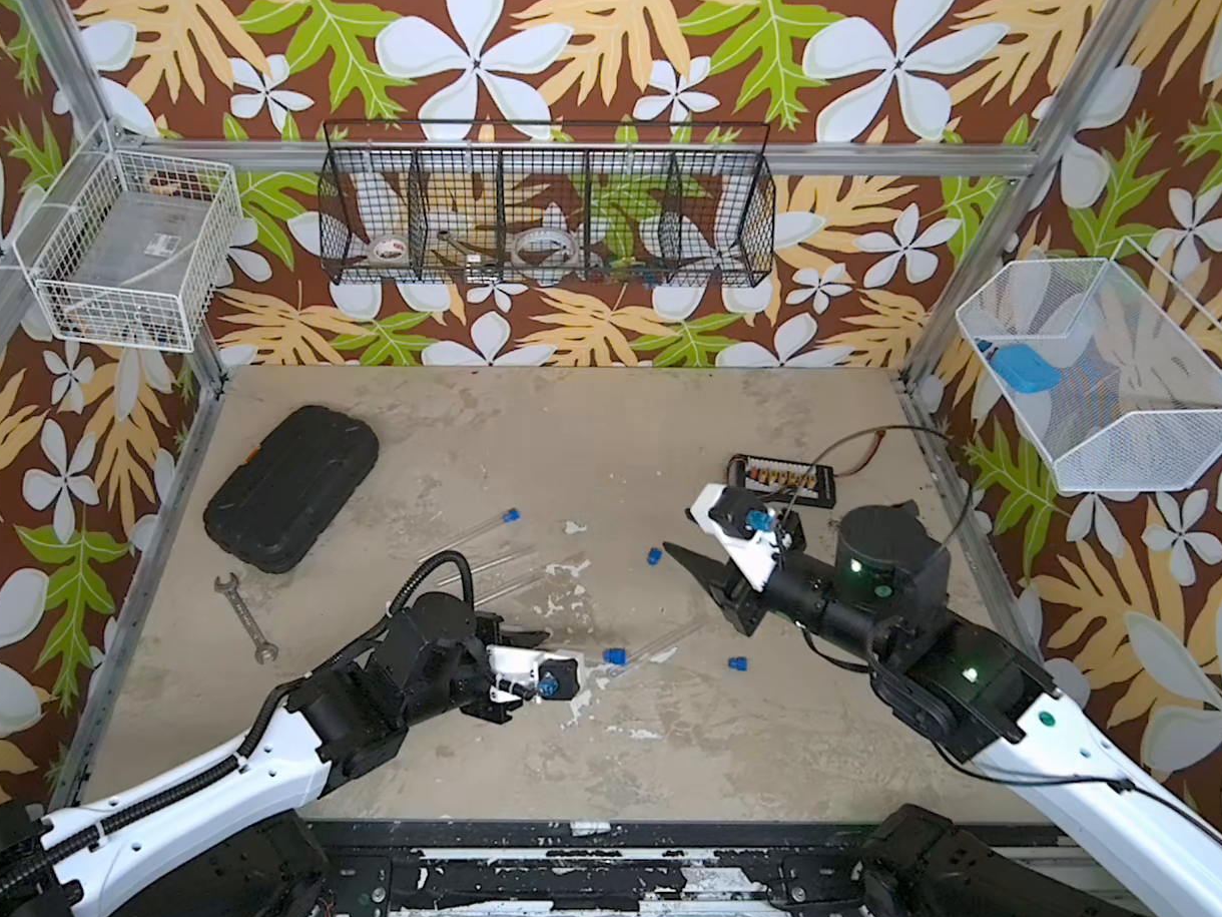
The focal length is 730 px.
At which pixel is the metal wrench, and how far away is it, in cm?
(265, 652), 92.0 cm
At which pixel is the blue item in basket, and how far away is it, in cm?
(1028, 372), 86.8 cm
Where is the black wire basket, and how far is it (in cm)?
(620, 204), 99.8 cm
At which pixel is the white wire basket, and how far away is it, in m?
(133, 251), 0.873 m
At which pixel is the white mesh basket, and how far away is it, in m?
(1072, 346), 0.899 m
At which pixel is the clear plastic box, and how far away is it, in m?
(147, 242), 0.875 m
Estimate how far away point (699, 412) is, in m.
1.203
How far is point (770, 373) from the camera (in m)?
1.239
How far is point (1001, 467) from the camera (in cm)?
105.5
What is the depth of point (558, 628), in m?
0.946
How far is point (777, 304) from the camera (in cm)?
116.9
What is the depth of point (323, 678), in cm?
61.4
